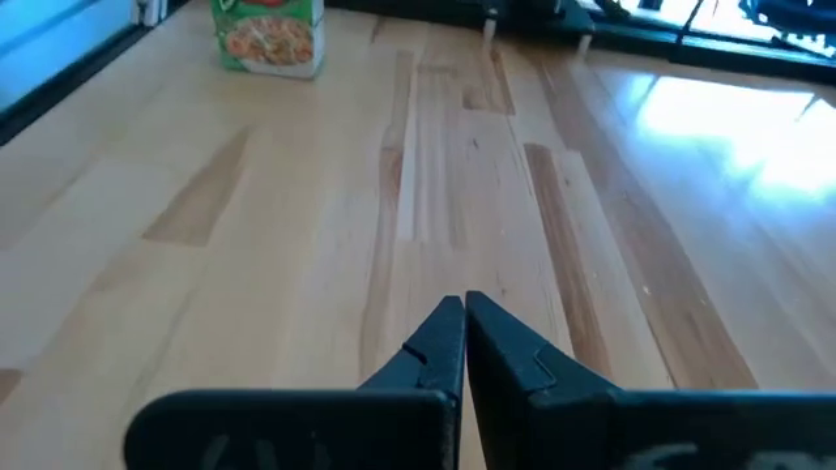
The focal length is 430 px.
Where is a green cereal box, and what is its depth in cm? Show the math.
Location: (271, 34)
Opposite edges: (218, 39), (323, 39)
Size in pixels = 323 - 218 = 105 px
Physical size ≈ 7.7 cm
Distance = focal length × physical size / size in pixels = 430 × 7.7 / 105 = 31.5 cm
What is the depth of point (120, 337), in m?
0.172
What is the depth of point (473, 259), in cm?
22.9
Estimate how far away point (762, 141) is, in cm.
37.6
